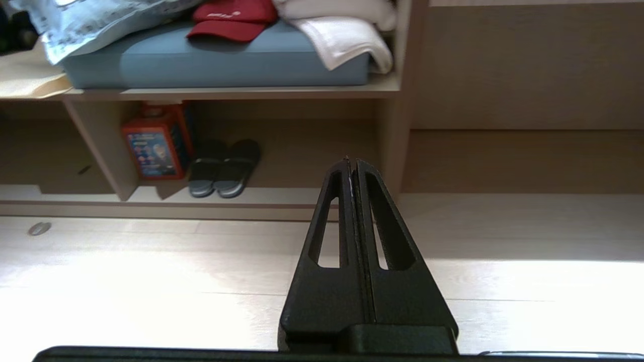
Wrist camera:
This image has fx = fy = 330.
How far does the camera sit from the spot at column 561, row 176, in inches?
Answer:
44.7
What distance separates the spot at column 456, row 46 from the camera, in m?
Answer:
1.160
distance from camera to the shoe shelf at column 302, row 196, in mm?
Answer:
1001
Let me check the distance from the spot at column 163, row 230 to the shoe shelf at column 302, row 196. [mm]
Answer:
440
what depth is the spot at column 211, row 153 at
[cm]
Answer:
111.7
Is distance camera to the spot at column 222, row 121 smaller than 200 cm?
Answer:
yes
